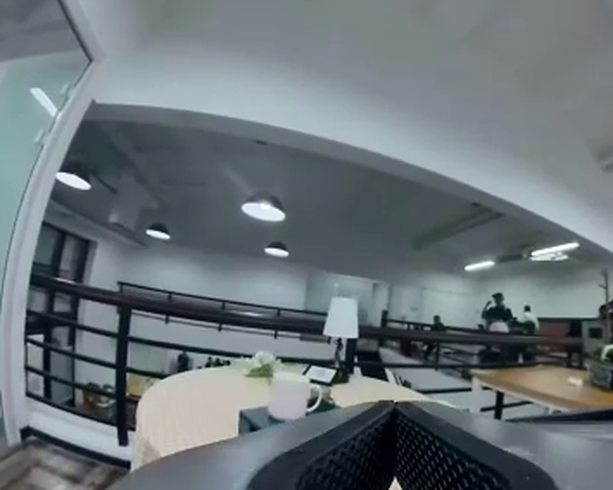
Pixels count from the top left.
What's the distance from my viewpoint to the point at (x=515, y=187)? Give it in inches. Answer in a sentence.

Along the camera's viewing axis, the point at (x=515, y=187) is 68.7 in out.

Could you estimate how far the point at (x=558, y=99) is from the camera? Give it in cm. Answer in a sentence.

Seen from the camera, the point at (x=558, y=99) lies at a depth of 188.6 cm.

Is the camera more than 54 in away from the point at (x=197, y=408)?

no

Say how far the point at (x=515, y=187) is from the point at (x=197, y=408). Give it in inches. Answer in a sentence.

The direct distance between the point at (x=515, y=187) and the point at (x=197, y=408) works out to 99.6 in.

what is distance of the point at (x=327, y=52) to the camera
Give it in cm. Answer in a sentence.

The camera sees the point at (x=327, y=52) at a depth of 186.5 cm.

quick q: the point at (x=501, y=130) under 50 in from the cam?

no

